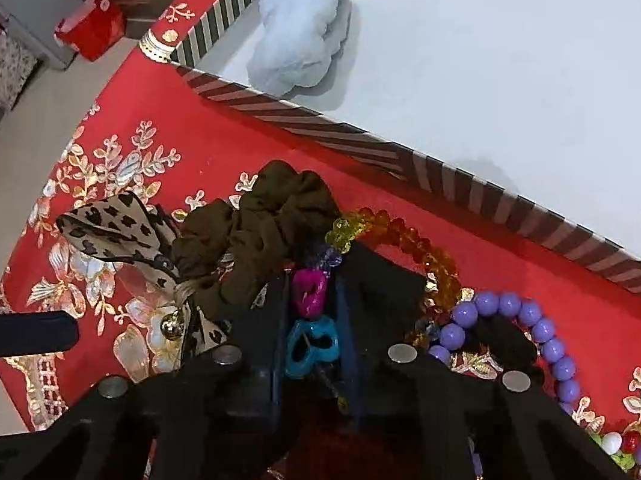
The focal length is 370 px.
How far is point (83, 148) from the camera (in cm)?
24.3
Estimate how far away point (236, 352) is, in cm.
8.0
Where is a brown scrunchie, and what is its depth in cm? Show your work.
Location: (288, 208)
Edge pixels: (196, 282), (312, 171)
Size in the image = sqrt((312 - 196)^2 + (282 - 171)^2) = 161 px
Real size: about 6.9 cm
Distance from the camera = focal length * real size / size in the image = 370 * 6.9 / 161 = 15.9 cm
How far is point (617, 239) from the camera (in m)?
0.111
